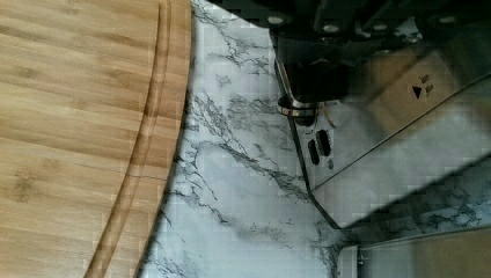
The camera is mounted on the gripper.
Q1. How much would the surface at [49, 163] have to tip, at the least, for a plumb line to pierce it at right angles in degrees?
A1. 1°

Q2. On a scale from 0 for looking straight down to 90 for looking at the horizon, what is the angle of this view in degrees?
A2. 26°

